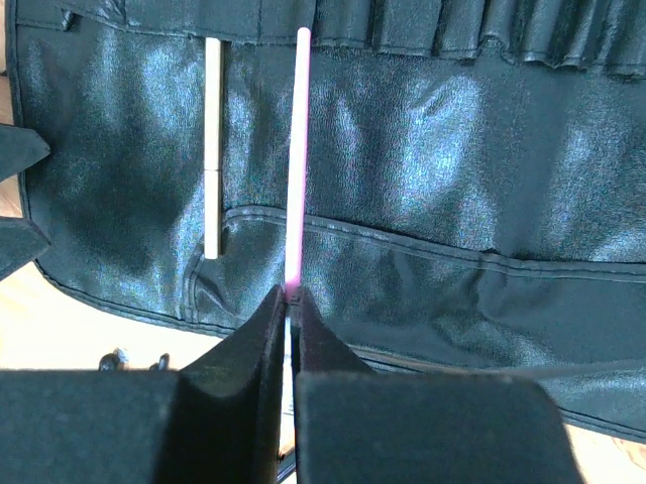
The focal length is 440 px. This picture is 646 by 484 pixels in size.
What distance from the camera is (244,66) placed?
0.179 meters

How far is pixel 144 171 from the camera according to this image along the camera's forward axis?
0.666 feet

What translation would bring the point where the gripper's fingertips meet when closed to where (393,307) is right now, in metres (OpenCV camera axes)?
(0.040, 0.009, 0.034)

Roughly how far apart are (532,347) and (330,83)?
0.423ft

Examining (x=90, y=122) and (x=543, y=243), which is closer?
(x=543, y=243)

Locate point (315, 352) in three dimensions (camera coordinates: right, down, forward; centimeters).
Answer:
(-0.2, 2.2, 8.6)

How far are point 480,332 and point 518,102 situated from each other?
0.088 meters

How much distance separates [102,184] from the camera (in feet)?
0.692

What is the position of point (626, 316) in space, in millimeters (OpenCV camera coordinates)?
(111, 27, 161)

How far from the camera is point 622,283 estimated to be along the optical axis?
16.1cm

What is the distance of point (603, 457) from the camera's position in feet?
0.612

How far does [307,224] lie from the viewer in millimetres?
186

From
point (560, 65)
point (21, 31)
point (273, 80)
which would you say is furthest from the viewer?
point (21, 31)

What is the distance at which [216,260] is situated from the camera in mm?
200

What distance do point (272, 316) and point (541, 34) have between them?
12.9cm

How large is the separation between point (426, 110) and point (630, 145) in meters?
0.071

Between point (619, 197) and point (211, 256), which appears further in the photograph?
point (211, 256)

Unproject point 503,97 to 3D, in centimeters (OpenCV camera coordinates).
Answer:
(6.5, -5.3, 15.8)

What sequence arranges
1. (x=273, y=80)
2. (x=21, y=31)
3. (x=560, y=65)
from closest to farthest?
(x=560, y=65) → (x=273, y=80) → (x=21, y=31)

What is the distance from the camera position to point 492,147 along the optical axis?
164 millimetres

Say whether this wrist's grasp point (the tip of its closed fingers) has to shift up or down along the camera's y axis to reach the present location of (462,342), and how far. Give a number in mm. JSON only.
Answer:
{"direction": "down", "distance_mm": 22}

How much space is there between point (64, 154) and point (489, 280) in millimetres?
207

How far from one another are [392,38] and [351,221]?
7.2 cm

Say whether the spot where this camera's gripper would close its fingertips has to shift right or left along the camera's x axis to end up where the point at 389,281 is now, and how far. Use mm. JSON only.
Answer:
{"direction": "right", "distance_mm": 38}

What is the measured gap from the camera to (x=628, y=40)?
0.472ft

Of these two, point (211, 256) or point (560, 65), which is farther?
point (211, 256)

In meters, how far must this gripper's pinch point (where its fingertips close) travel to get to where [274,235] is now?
0.049
